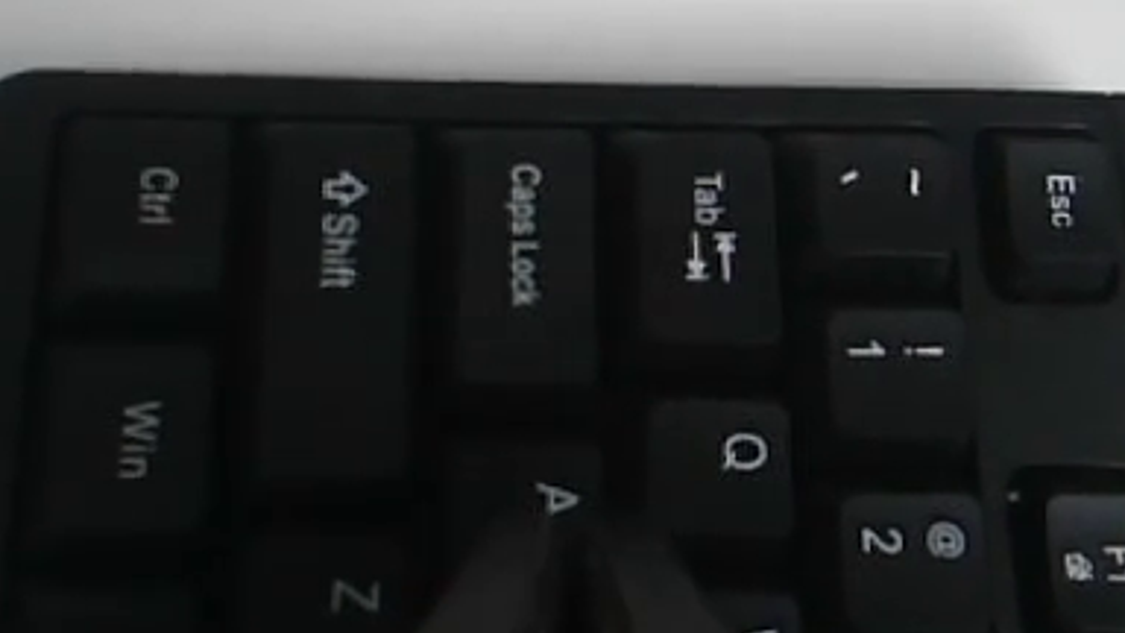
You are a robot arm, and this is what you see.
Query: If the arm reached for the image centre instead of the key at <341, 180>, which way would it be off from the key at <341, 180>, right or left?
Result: Right.
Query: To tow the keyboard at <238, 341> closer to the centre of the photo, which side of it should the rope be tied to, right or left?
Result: Right.
